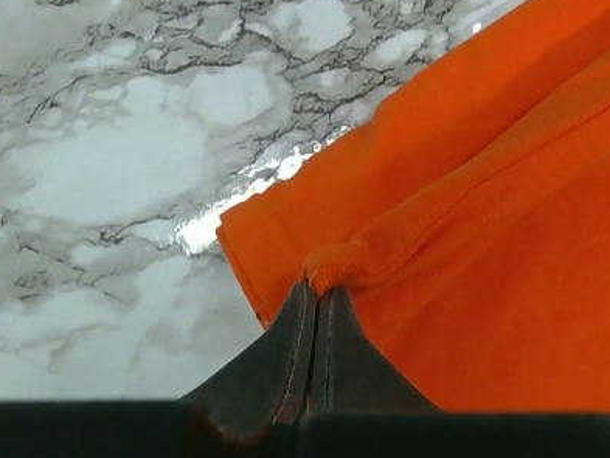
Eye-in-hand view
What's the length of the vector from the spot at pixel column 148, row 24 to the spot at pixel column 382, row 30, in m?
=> Around 0.092 meters.
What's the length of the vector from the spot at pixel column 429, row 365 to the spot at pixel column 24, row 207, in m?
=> Around 0.172 meters.
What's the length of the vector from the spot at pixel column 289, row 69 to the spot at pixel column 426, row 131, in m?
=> Around 0.059 meters.
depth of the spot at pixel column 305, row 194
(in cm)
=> 22.7 centimeters, roughly.
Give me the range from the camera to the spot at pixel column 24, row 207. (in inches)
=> Maybe 9.9 inches.
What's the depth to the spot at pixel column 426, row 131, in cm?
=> 22.3 centimeters from the camera.
